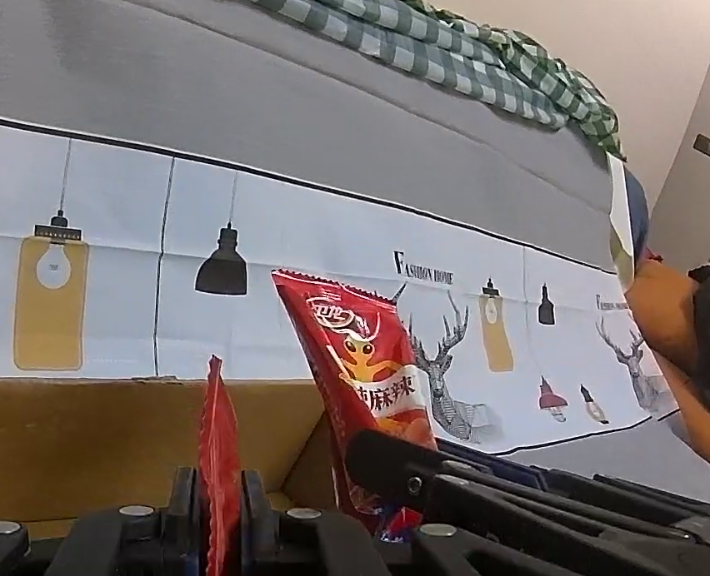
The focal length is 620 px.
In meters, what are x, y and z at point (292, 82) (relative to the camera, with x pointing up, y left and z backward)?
(0.214, 0.058, -0.621)

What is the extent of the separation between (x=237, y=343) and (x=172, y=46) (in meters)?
0.290

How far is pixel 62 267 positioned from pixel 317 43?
361 millimetres

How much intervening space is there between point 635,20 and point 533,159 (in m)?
0.772

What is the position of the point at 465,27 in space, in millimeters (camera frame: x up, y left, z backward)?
(376, -174, -842)

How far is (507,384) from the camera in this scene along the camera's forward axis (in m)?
0.863

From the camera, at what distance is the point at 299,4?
0.600 m

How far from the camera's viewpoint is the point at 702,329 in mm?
1232

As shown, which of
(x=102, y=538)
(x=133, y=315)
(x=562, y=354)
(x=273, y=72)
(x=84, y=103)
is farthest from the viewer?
(x=562, y=354)

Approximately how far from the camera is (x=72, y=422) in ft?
0.938

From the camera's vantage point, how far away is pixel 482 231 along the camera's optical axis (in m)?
0.893

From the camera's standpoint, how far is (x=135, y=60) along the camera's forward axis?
49.2 centimetres

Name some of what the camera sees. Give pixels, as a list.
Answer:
- flat red sachet [220, 487]

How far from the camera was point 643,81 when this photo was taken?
1.567 metres

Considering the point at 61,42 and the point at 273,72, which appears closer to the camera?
the point at 61,42

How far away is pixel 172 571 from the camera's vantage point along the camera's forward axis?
9.0cm

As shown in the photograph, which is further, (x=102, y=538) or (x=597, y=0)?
(x=597, y=0)

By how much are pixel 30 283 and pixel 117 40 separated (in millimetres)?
223
